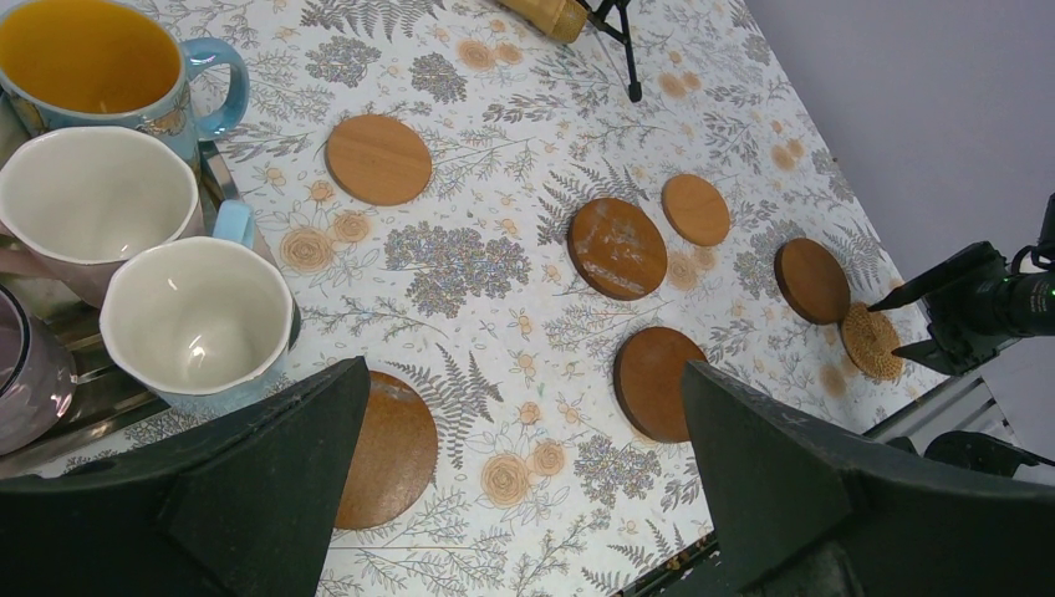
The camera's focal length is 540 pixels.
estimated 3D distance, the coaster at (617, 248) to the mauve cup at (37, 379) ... 44 centimetres
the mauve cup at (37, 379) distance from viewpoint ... 28 centimetres
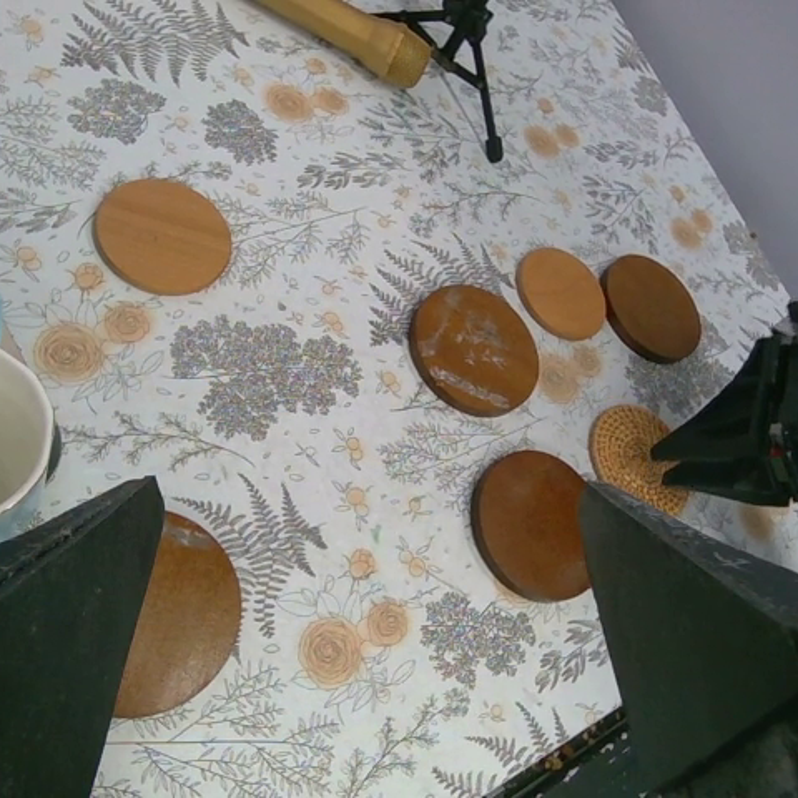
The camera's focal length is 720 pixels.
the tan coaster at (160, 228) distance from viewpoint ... 48 centimetres
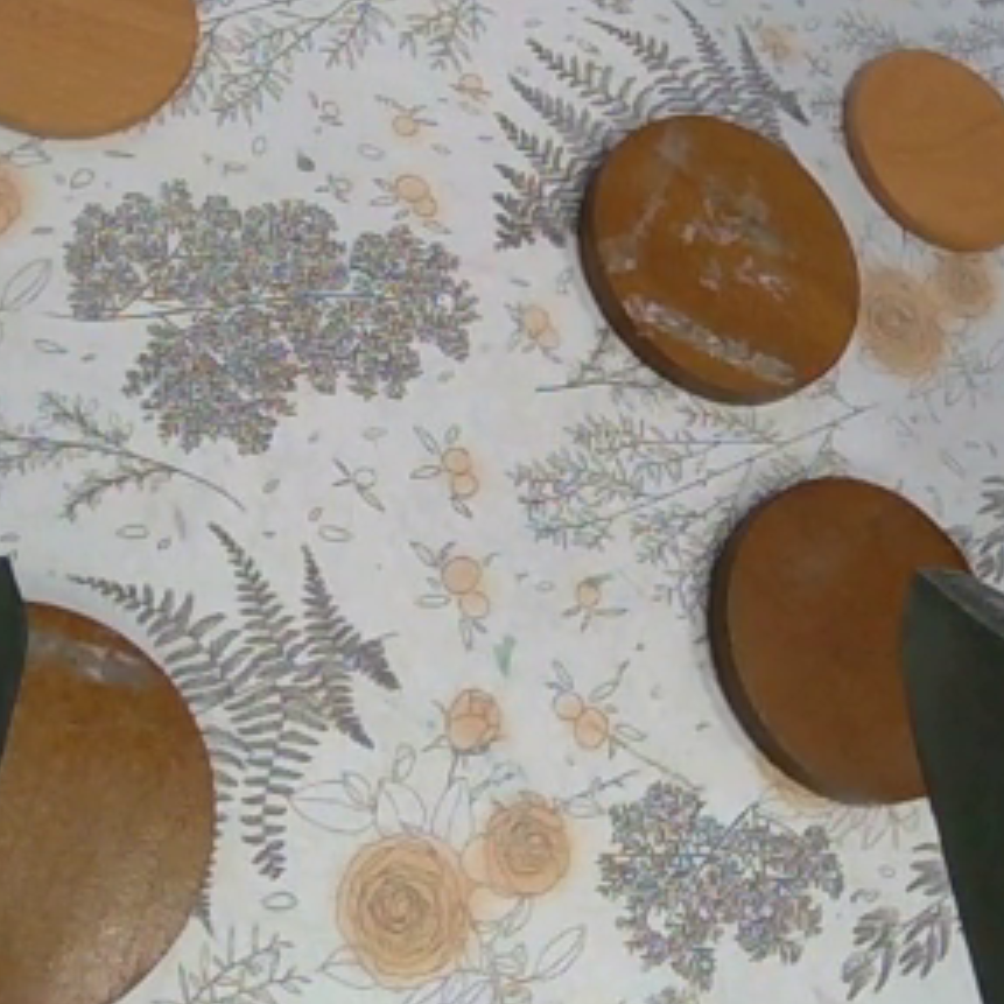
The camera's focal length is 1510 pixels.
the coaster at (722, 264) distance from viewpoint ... 53 centimetres
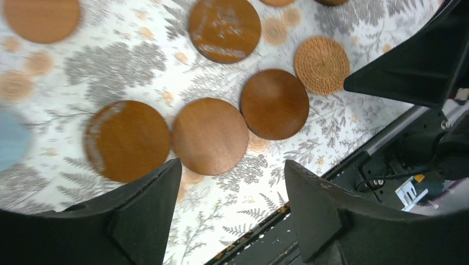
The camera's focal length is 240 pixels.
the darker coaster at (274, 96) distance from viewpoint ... 36 centimetres
